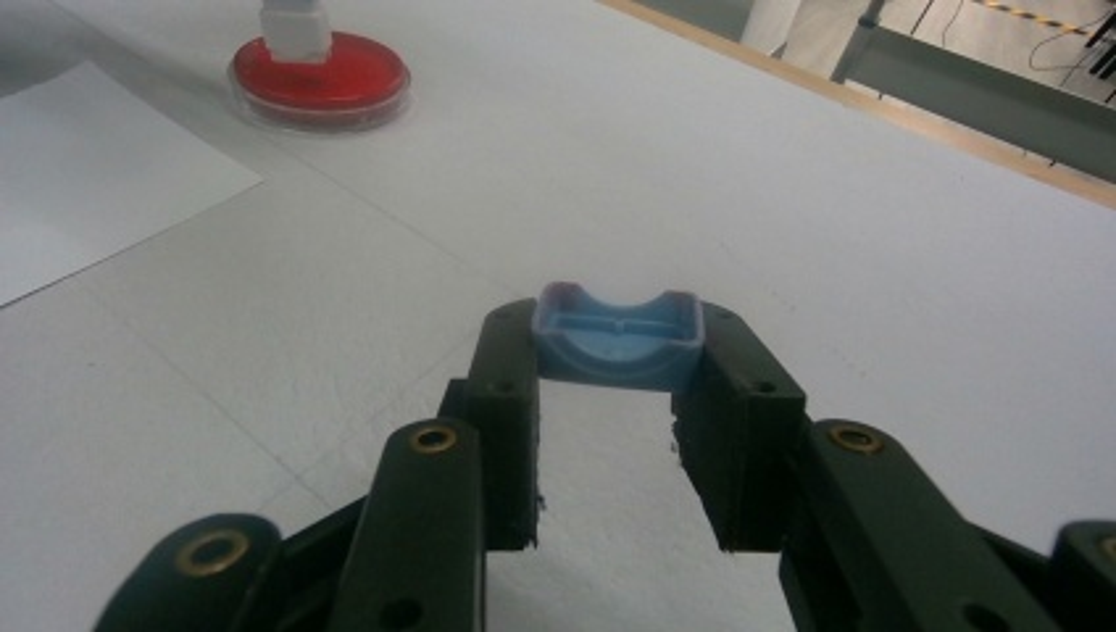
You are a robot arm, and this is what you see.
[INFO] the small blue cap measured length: 1.0 inches
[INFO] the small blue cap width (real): 0.5 inches
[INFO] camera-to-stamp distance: 9.4 inches
